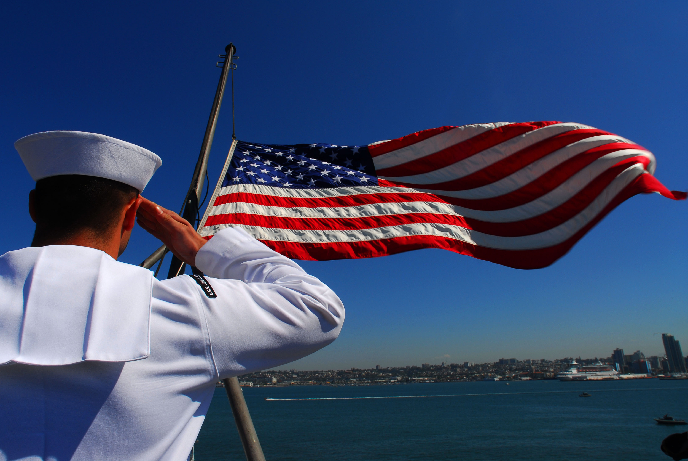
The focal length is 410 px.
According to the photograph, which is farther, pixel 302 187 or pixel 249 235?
pixel 302 187

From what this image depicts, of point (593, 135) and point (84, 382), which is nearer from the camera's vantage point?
point (84, 382)

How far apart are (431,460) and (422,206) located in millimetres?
46197

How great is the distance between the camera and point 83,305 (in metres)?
0.62

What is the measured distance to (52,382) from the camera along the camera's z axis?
24.1 inches

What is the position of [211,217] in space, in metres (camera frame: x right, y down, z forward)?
(-1.21, -0.12, 3.75)

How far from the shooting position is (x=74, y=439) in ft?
2.05

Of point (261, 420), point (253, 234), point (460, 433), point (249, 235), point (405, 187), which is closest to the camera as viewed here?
point (249, 235)

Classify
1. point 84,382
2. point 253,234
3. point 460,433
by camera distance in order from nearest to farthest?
point 84,382 < point 253,234 < point 460,433

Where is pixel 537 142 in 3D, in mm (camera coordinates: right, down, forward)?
(2104, -962, 4441)

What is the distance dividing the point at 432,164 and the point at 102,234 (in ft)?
13.4

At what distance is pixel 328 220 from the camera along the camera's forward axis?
4199mm

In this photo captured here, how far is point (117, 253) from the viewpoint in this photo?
896 mm

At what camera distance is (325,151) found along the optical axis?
15.7ft

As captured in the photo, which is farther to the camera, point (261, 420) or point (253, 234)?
point (261, 420)

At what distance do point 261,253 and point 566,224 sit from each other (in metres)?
4.09

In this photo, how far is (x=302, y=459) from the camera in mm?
44812

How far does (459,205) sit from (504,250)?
26.4 inches

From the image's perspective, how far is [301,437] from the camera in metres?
58.3

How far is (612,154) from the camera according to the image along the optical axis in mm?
4121

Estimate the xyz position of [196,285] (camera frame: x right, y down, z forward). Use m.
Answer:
(-0.28, 0.10, 0.77)

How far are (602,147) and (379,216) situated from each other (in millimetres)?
2397

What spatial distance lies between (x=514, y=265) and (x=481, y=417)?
78.7 m
